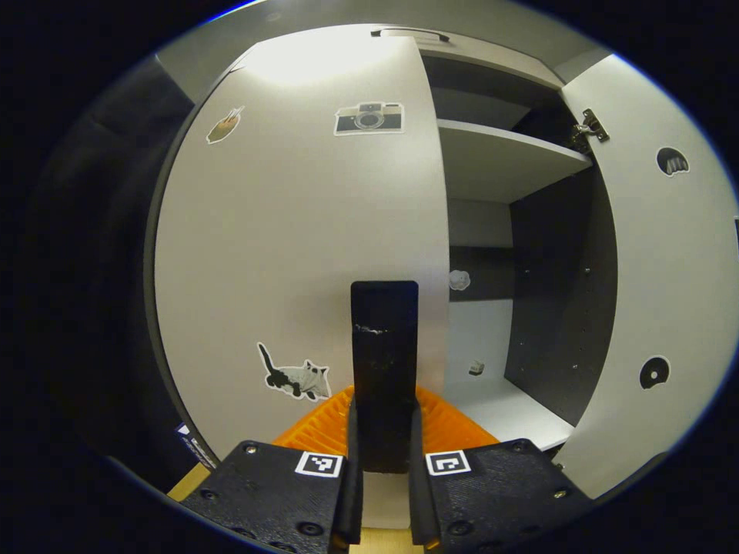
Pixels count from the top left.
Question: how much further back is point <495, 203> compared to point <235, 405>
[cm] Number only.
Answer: 27.9

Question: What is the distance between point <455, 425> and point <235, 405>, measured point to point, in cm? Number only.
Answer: 19.3

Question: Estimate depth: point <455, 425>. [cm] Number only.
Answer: 9.2

